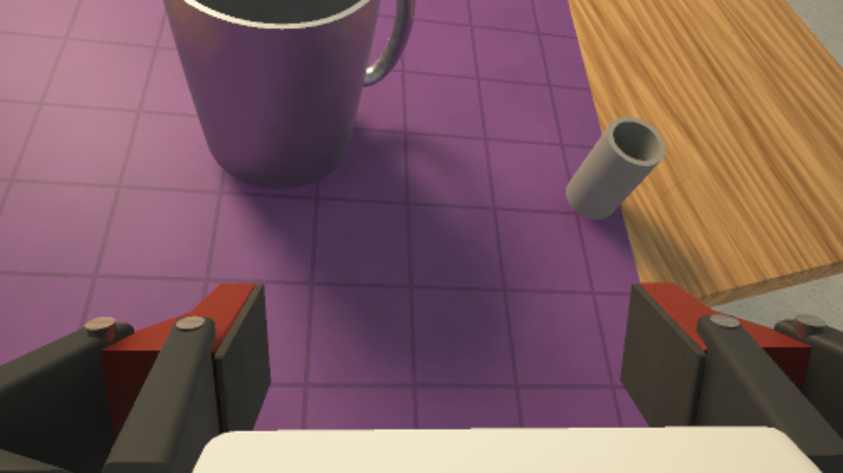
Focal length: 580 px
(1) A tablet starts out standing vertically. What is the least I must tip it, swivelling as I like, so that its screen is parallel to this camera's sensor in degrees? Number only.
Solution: 60
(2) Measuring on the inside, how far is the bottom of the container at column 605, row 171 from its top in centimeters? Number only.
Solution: 5.3
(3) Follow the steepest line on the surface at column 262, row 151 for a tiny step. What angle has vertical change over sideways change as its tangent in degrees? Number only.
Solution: 86
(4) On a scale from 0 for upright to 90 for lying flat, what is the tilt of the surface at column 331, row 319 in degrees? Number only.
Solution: 90
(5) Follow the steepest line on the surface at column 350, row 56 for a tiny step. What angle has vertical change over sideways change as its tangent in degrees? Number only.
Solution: 88
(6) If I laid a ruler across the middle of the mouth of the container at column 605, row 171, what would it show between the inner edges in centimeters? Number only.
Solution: 2.6
